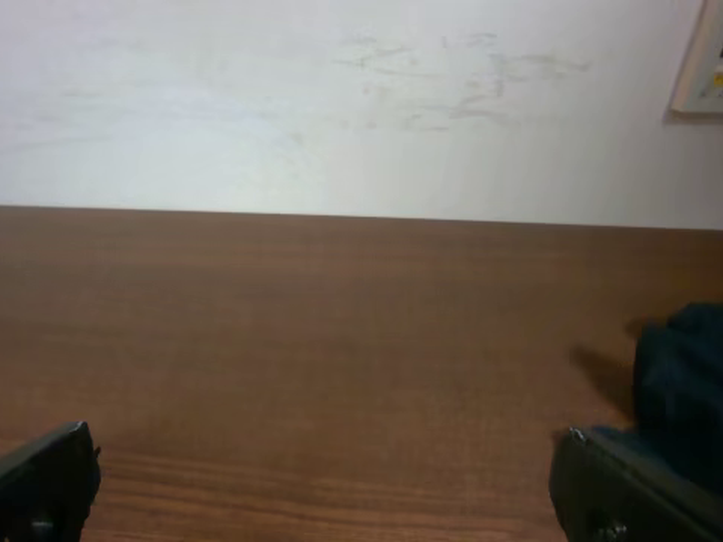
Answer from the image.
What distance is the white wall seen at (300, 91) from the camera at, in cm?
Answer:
55.9 cm.
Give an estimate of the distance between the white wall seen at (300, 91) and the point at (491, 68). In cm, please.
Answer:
21.4 cm.
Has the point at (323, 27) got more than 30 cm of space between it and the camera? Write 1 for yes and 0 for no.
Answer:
1
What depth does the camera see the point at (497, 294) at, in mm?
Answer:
479 mm.
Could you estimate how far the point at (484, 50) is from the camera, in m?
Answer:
0.540 m.
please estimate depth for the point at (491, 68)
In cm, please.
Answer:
54.8 cm.
